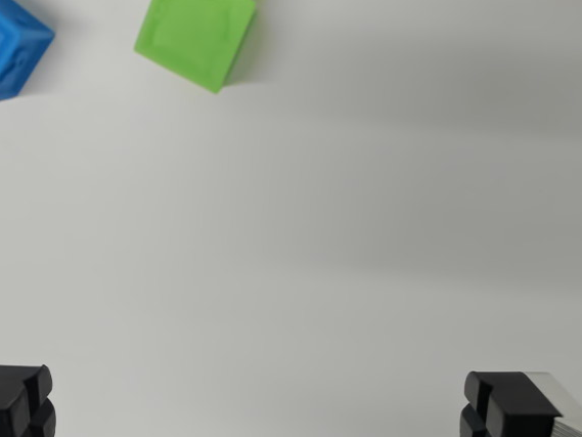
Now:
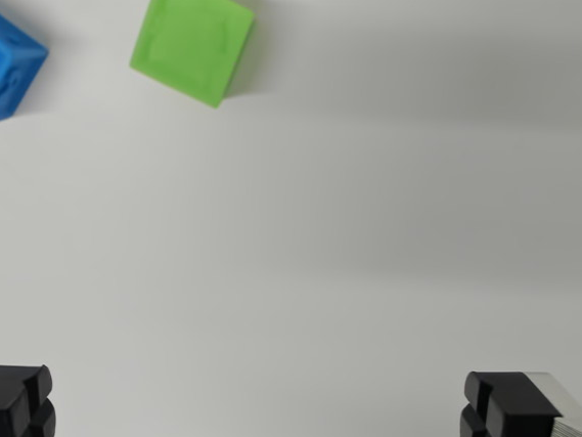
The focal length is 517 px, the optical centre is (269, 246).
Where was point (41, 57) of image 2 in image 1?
[47, 39]
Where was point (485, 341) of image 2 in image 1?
[469, 333]
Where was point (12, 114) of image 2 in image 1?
[18, 93]
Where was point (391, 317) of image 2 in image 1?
[379, 306]
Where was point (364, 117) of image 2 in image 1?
[360, 109]
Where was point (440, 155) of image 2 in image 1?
[432, 149]
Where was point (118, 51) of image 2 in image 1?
[122, 36]
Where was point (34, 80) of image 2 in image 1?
[40, 61]
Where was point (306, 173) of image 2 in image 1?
[301, 162]
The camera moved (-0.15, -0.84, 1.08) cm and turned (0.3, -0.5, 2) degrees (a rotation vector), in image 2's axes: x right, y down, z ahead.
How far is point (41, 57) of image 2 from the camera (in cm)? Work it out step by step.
Same point in image 1: (47, 39)
Lens distortion: small
With the camera's turn undone = (47, 39) rotated by (-0.3, 0.5, -2) degrees = (46, 51)
Parallax in y = 51 - 57 = -6 px, too small to triangulate
Estimated depth ≈ 32.8 cm
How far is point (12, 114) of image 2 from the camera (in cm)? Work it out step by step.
Same point in image 1: (18, 93)
Lens distortion: small
With the camera's turn undone = (18, 93) rotated by (-0.3, 0.5, -2) degrees = (19, 105)
Parallax in y = 105 - 114 = -9 px, too small to triangulate
Estimated depth ≈ 34.6 cm
